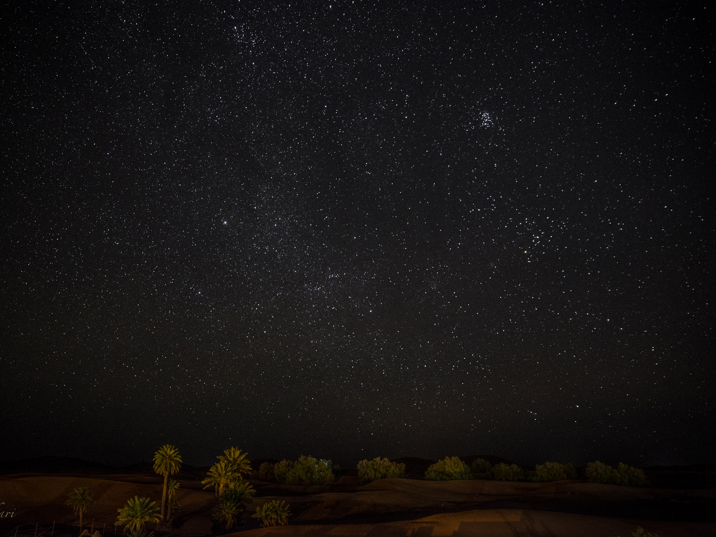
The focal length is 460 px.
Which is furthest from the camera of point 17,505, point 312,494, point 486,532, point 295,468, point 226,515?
point 295,468

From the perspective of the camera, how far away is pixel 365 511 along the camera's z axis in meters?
40.7

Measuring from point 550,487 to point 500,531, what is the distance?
2810 centimetres

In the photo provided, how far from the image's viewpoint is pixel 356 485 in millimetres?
61027

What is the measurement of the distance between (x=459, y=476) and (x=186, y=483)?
3657cm

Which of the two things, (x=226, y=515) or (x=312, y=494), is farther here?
(x=312, y=494)

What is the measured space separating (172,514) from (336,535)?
766 inches

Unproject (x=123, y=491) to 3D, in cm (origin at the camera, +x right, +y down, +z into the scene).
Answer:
(-2495, 2406, 4749)

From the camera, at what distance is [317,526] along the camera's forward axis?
30.2 metres

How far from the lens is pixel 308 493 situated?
53.8 metres

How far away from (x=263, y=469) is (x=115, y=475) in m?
22.3

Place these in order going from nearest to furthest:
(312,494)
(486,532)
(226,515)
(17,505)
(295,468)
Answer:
(486,532), (226,515), (17,505), (312,494), (295,468)

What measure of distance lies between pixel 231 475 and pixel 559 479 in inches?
1712

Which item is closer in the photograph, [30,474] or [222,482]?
[222,482]

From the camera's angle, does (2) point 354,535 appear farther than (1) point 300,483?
No

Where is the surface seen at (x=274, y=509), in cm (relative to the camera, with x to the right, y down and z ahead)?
(-626, 1813, 3358)

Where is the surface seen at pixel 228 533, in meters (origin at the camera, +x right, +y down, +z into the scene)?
(-9.12, 18.89, 31.75)

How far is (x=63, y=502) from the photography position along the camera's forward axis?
1734 inches

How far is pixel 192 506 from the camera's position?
1730 inches

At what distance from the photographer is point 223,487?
122ft

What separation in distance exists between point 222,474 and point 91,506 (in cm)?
1694

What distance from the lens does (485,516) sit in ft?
99.1

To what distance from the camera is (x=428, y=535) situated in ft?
86.7
